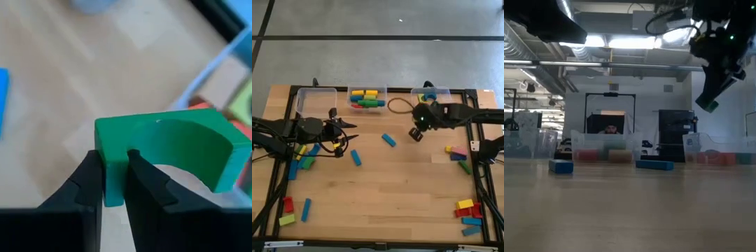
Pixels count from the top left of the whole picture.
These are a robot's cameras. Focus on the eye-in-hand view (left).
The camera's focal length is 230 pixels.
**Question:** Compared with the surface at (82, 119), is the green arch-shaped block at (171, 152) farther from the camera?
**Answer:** no

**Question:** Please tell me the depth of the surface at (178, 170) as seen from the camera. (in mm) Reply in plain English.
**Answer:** The surface at (178, 170) lies at roughly 266 millimeters from the camera.

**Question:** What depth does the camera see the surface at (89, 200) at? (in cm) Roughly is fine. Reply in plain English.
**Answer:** In camera coordinates, the surface at (89, 200) has a depth of 6 centimeters.

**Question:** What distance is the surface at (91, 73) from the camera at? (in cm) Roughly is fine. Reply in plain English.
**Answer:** The z-distance from the camera to the surface at (91, 73) is 26 centimeters.

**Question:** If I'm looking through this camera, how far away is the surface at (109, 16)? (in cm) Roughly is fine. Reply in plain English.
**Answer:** The camera is separated from the surface at (109, 16) by 28 centimeters.

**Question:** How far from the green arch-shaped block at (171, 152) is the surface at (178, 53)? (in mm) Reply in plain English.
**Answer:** In the real scene, the surface at (178, 53) and the green arch-shaped block at (171, 152) are separated by 198 millimeters, point to point.

